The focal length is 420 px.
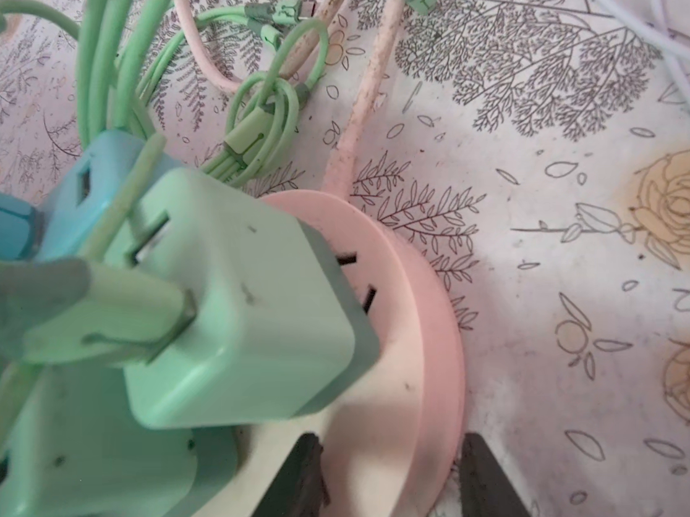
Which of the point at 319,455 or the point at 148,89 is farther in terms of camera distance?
the point at 148,89

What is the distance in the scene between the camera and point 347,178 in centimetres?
15.5

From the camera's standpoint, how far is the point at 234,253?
0.078 metres

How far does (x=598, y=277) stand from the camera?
0.102 m

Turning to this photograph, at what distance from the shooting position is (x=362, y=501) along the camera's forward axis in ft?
0.309

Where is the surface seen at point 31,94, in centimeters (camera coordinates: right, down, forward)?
(-24.7, -12.5, 35.5)

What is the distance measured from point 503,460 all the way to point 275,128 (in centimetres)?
13.2

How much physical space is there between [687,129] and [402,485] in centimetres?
10.7

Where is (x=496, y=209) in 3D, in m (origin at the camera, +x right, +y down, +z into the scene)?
(0.046, -0.014, 0.121)

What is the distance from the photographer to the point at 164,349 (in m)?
0.073

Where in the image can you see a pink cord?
[370,75]

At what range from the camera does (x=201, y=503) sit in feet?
0.368

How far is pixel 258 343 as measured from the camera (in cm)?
7.2

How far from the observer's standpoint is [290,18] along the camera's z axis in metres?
0.194

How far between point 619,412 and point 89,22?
155 mm

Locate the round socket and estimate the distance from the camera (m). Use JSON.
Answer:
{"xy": [409, 338], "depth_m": 0.094}

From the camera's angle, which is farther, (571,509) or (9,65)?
(9,65)

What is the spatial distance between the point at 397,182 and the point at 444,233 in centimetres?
2.6

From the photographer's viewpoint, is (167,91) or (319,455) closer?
(319,455)
